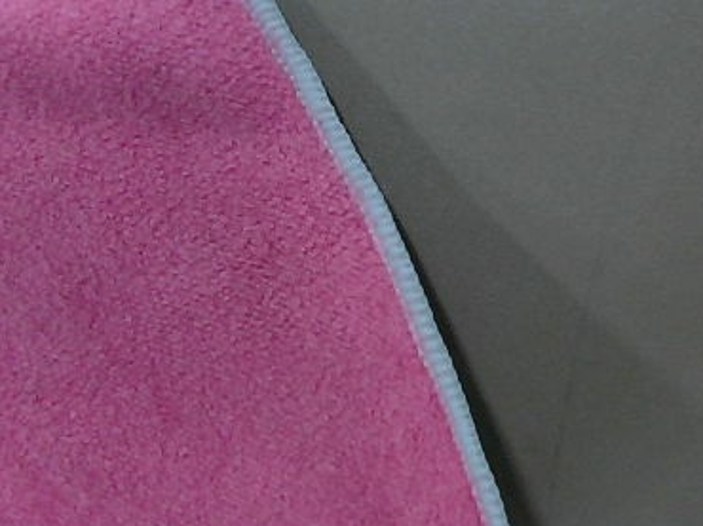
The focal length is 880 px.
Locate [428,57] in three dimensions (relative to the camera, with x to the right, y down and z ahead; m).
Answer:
(0.018, -0.048, 0.201)

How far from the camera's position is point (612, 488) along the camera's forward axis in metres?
0.19

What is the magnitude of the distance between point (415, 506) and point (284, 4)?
0.12m

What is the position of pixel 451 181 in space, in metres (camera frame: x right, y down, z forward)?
(0.023, -0.019, 0.202)

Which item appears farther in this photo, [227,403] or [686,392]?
[227,403]

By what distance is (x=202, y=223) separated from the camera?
0.22m

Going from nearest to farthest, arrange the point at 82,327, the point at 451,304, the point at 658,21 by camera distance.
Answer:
the point at 658,21 < the point at 451,304 < the point at 82,327

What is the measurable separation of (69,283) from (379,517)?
3.94 inches

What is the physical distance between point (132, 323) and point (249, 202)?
45 millimetres

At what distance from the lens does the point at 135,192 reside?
22.8 cm

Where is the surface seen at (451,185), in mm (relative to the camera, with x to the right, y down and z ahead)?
(23, -18, 202)

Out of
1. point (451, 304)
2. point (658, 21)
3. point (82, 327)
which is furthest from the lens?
point (82, 327)

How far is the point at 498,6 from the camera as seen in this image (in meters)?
0.19

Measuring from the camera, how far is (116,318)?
23.3 centimetres

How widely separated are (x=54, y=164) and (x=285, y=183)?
0.213ft

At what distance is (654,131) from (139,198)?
0.416 feet

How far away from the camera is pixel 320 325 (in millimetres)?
213

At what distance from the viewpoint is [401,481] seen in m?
0.21

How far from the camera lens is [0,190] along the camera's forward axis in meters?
0.24

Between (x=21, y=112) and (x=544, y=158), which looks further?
(x=21, y=112)

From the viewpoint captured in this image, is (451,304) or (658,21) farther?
(451,304)

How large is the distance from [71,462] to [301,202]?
0.309ft

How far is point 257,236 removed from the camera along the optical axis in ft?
0.71
